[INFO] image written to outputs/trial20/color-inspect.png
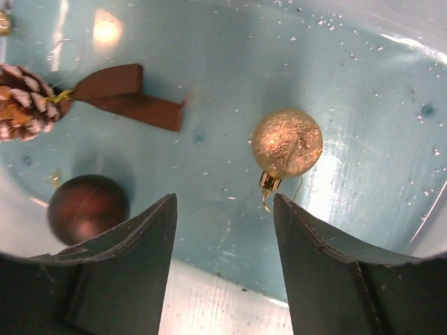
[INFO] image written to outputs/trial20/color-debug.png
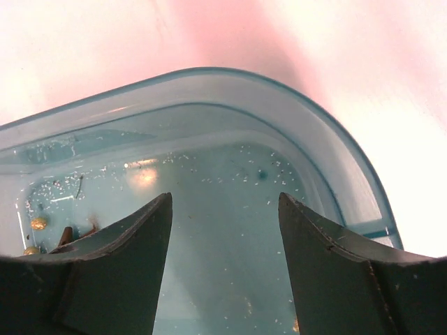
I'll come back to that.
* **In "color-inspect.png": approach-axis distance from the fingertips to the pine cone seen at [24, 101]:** 4.4 centimetres.
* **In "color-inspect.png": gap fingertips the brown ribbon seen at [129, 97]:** 8.3 centimetres.
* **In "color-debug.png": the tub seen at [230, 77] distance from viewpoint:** 18.4 centimetres.
